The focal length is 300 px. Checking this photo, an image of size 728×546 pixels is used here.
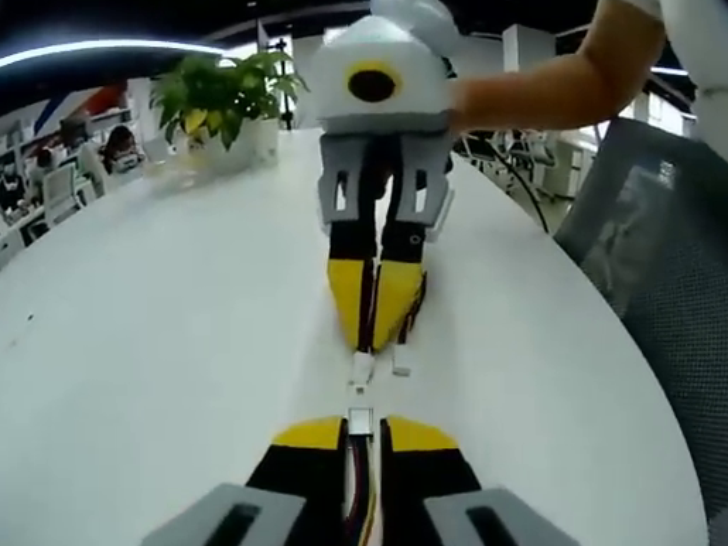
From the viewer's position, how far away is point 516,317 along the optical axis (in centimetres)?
18.2

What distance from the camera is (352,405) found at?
0.439 feet

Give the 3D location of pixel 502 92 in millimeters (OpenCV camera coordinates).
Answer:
(123, -163, 211)

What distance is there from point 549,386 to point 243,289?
220 millimetres

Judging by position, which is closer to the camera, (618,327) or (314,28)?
(618,327)

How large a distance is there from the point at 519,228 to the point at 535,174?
3748 millimetres

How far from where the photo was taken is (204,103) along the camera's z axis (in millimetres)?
492

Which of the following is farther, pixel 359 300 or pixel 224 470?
pixel 359 300

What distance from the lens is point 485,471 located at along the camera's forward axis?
98 mm

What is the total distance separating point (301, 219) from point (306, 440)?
284 mm

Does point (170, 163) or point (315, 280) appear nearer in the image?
point (315, 280)

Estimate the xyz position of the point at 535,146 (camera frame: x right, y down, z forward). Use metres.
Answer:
(2.186, -1.640, 3.136)

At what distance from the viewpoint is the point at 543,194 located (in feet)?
10.054

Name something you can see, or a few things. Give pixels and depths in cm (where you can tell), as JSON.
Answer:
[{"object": "potted plant", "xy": [222, 105], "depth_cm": 51.1}, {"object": "mesh chair", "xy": [689, 310]}, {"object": "broad white tabletop", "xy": [130, 352], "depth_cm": 15.8}, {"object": "small white JST connector", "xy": [361, 422], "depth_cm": 11.6}, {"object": "mating connector", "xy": [362, 367], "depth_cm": 14.7}]

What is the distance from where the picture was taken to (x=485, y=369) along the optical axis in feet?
0.483

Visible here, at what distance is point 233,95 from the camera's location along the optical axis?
520mm

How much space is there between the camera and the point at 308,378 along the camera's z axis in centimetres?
14.8

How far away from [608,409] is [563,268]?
15.9cm
